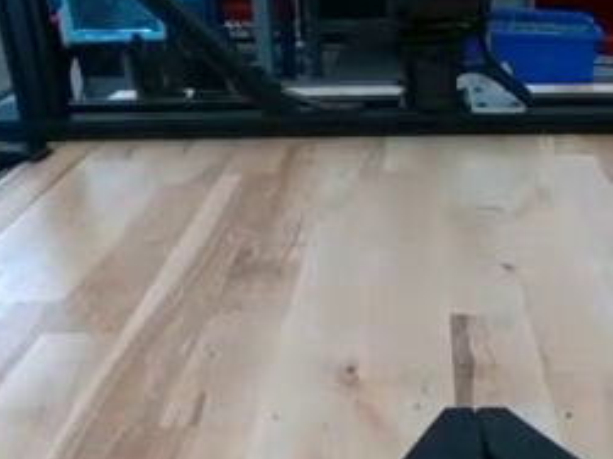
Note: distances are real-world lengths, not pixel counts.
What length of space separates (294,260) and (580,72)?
228.8cm

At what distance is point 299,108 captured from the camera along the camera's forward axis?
737 millimetres

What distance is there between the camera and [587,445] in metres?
0.317

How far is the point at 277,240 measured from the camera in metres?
0.533

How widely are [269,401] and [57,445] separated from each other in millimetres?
93

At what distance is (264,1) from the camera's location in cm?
265.1

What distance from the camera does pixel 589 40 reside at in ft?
8.143

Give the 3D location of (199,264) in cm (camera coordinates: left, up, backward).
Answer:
(6.6, -2.3, -50.6)

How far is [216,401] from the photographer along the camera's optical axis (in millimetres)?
369

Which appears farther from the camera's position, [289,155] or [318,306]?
[289,155]

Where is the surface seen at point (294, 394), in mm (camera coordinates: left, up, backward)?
(5, -78, -370)

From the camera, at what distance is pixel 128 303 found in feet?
1.527

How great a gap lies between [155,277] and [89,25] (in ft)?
7.488

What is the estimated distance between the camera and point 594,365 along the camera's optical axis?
0.369 m

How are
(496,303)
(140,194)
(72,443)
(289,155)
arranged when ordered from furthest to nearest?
(289,155)
(140,194)
(496,303)
(72,443)

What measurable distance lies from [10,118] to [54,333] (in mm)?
398

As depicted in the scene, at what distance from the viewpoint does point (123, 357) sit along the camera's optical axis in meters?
0.413

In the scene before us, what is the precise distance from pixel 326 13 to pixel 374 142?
10.231ft

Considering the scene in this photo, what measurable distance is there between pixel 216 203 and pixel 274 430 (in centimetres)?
28.1

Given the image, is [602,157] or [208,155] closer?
[602,157]

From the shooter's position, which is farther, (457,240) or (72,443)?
(457,240)

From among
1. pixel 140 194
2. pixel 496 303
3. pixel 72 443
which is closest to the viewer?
pixel 72 443

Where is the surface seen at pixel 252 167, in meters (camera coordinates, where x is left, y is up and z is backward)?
(0.042, 0.050, -0.671)
